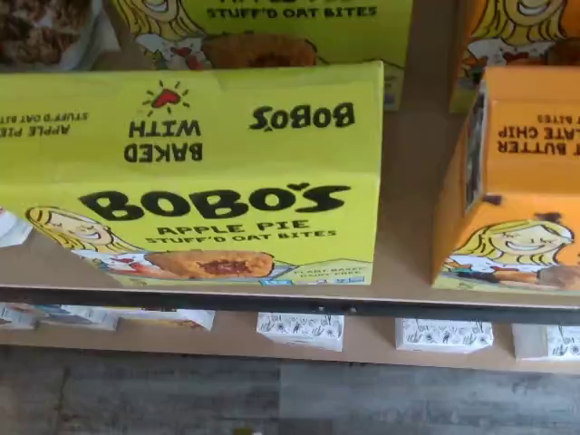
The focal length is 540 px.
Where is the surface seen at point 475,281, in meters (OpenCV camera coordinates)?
(0.095, 0.029, 0.293)

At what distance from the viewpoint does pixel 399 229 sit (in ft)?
1.106

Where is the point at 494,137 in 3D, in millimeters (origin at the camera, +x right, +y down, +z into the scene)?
(68, -31, 189)

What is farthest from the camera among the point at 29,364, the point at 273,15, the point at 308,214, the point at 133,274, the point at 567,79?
the point at 29,364

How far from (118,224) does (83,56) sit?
206 mm

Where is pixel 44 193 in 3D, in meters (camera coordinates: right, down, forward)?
(-0.095, -0.013, 0.208)

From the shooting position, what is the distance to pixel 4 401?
3.529ft

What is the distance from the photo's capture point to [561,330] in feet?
2.460

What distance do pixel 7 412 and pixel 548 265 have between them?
1.118m

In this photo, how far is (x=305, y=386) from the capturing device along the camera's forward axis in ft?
3.329

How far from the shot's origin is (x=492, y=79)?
19.6 centimetres

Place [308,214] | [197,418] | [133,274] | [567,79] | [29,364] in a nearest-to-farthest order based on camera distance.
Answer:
[567,79], [308,214], [133,274], [197,418], [29,364]

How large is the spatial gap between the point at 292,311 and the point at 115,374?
2.633 ft

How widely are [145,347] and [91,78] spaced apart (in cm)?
86.0

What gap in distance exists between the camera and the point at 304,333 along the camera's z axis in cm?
79.1

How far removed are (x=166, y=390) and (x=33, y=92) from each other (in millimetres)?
920

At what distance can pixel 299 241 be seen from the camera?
25.3 cm

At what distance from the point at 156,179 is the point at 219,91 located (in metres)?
0.040

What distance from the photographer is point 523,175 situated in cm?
18.4

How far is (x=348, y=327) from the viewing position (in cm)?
97.1

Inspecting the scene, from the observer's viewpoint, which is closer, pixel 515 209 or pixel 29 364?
pixel 515 209

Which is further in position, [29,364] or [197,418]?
[29,364]

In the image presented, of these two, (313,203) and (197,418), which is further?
(197,418)
